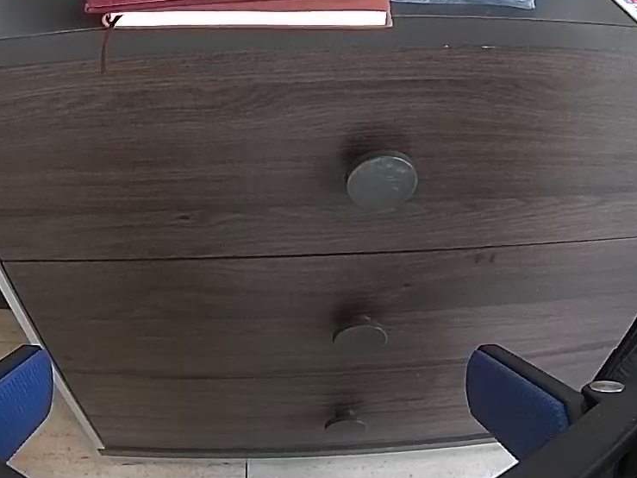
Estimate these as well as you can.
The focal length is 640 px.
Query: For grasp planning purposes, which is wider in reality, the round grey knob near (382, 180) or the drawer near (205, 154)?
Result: the drawer
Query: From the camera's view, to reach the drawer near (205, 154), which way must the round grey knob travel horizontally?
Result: left
